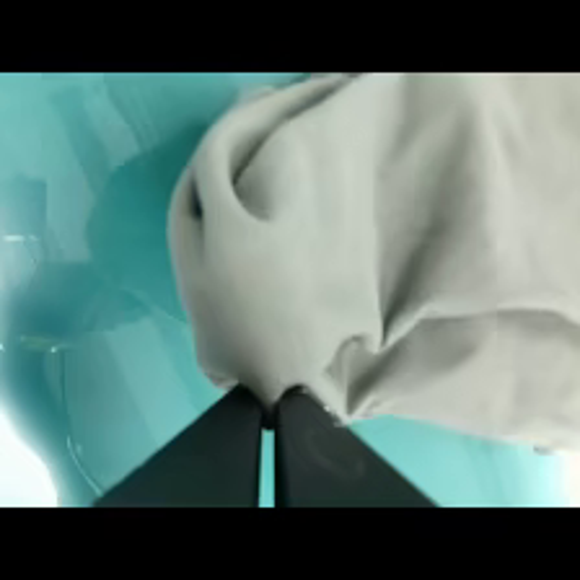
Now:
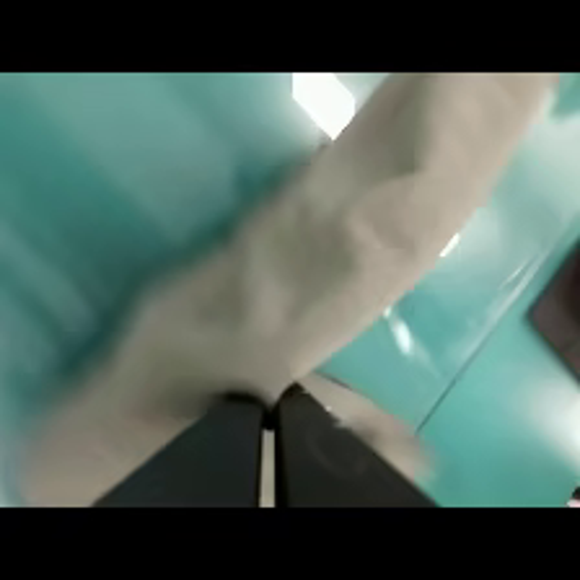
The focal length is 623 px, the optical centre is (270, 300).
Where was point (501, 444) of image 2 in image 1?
out of view
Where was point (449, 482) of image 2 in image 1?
out of view
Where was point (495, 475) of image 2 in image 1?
out of view
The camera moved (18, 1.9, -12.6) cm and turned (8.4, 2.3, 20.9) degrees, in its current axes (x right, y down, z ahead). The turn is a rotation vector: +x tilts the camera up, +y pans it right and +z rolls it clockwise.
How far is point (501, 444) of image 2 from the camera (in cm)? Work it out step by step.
In image 1: out of view, so can't triangulate
Estimated depth ≈ 60.4 cm
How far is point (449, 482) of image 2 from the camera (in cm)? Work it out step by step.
In image 1: out of view, so can't triangulate
Estimated depth ≈ 57.4 cm
